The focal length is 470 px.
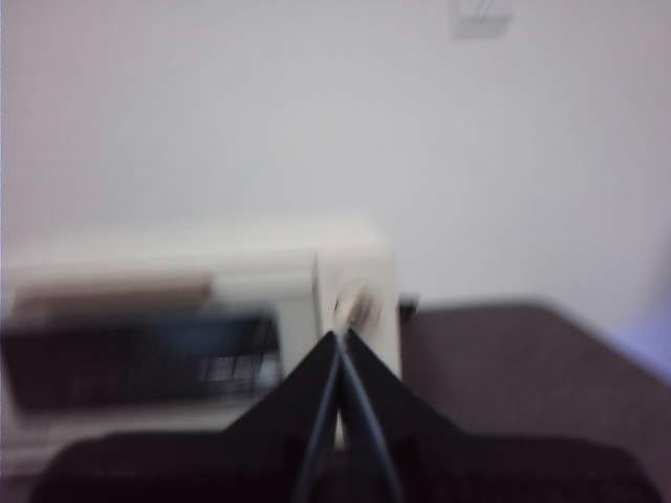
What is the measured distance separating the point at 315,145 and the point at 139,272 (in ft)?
1.399

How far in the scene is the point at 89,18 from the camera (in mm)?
657

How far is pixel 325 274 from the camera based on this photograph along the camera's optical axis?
0.372 meters

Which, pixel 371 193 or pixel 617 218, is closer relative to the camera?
pixel 371 193

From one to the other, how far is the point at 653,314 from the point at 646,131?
33.6cm

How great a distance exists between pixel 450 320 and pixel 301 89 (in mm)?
424

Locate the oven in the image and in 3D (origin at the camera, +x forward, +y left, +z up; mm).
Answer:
[210,325], at (380, 107, -61)

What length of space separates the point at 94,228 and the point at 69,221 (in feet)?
0.127

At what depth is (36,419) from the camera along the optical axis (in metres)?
0.391

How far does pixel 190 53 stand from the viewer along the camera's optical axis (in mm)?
679

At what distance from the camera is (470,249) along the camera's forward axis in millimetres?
804

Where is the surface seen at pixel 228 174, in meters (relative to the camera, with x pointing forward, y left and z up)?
(0.731, 0.179, 0.117)

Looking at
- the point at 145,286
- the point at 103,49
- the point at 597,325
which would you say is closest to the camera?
the point at 145,286

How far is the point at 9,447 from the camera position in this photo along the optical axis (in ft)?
1.294

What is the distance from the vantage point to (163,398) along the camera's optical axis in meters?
0.395

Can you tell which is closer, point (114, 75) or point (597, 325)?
point (114, 75)

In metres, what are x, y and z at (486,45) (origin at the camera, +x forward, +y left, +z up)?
(0.714, -0.215, 0.308)

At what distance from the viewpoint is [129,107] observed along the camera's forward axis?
69.3 cm
